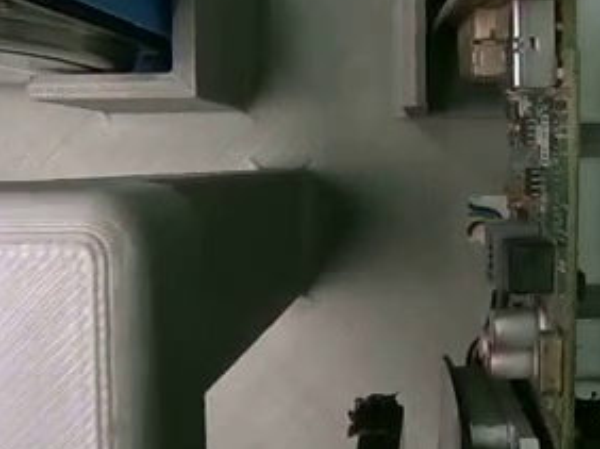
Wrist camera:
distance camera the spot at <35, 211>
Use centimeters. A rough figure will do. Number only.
7
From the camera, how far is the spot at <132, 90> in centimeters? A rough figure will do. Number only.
17
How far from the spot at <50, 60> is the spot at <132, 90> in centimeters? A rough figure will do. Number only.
2
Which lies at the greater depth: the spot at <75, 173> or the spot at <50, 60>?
spot at <75, 173>
